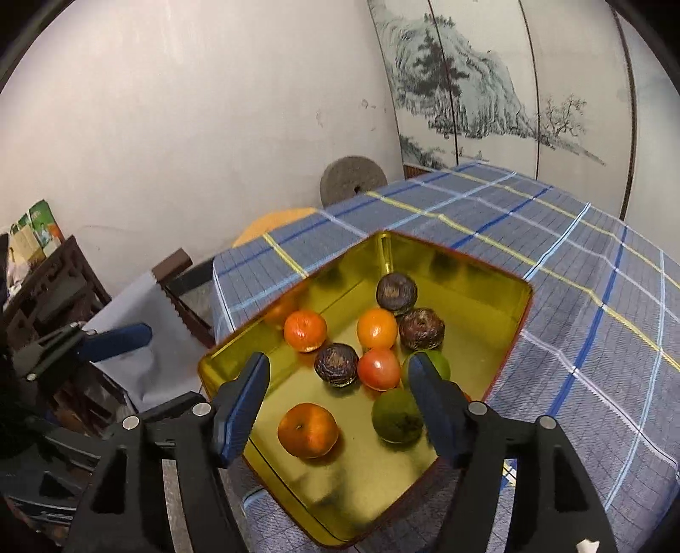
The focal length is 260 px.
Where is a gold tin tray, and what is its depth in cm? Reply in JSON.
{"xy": [336, 496], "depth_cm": 13.4}
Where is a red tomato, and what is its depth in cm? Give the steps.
Position in the image: (378, 369)
Edge pixels: (357, 369), (400, 369)
Span in pixels = 400 - 357 = 43 px
Real span: about 3.1 cm
Distance = focal length * real span / span in pixels = 260 * 3.1 / 43 = 18.7 cm
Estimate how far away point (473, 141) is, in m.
1.03
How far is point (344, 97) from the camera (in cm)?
130.8
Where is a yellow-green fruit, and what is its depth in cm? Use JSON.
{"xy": [395, 415], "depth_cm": 14.3}
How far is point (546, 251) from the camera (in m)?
0.26
